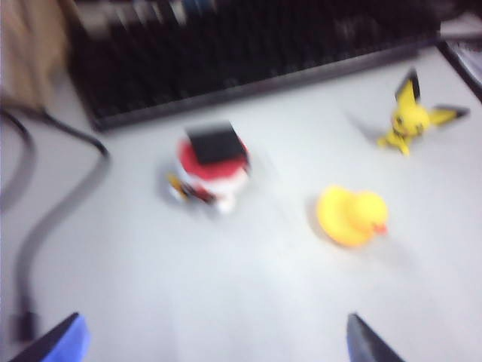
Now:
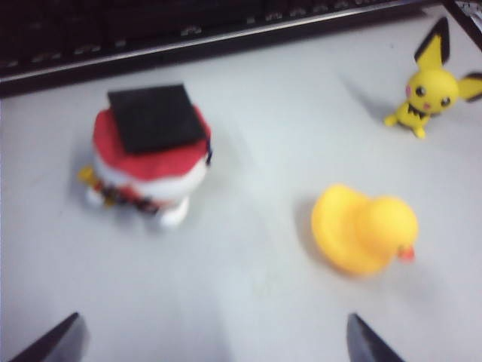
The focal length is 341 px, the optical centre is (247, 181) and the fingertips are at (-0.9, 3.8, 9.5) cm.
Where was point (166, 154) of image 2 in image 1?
[221, 164]
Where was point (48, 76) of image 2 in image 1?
[139, 118]
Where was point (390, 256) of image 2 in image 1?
[369, 231]
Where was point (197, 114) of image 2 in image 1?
[239, 140]
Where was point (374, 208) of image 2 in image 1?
[357, 199]
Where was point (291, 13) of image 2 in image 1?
[304, 64]
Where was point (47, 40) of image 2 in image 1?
[138, 94]
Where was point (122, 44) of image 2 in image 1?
[185, 93]
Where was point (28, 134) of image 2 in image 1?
[129, 157]
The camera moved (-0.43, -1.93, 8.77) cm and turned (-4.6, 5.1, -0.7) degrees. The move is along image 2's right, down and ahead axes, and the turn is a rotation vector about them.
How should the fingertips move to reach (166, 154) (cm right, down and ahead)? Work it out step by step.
Same point in image 1: (221, 164)
Lens distortion: small
Without the rotation = (221, 164) rotated by (4.6, -5.1, 0.7) degrees = (190, 136)
Shift in x = 190 - 166 = 24 px
Pixels from centre = 190 - 247 = -57 px
Depth = (focal length * move right - pixels from centre * move ahead) / shift = (341 * (-0.43) - (-57) * 8.77) / 24 = (-146.63 - (-499.89)) / 24 = 353.26 / 24 = 14.7 cm
Right of the camera = (x - centre x) * depth / focal length = (166 - 247) * 14.7 / 341 = -3.5 cm
Down from the camera = (y - centre y) * depth / focal length = (154 - 181) * 14.7 / 341 = -1.2 cm
Offset = (right, down, depth) - fingertips = (-3.5, -1.2, 14.7) - (-0.9, 3.8, 9.5) = (-2.6, -5.0, 5.2) cm
Between the fingers? no
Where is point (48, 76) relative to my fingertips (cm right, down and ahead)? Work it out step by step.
Same point in image 1: (139, 118)
Lens distortion: small
Without the rotation = (139, 118) rotated by (4.6, -5.1, 0.7) degrees = (103, 85)
Shift in x = 103 - 48 = 55 px
Pixels from centre = 103 - 247 = -144 px
Depth = (focal length * move right - pixels from centre * move ahead) / shift = (341 * (-0.43) - (-144) * 8.77) / 55 = (-146.63 - (-1262.88)) / 55 = 1116.25 / 55 = 20.3 cm
Right of the camera = (x - centre x) * depth / focal length = (48 - 247) * 20.3 / 341 = -11.8 cm
Down from the camera = (y - centre y) * depth / focal length = (76 - 181) * 20.3 / 341 = -6.3 cm
Offset = (right, down, depth) - fingertips = (-11.8, -6.3, 20.3) - (-0.9, 3.8, 9.5) = (-10.9, -10.1, 10.8) cm
Between the fingers? no
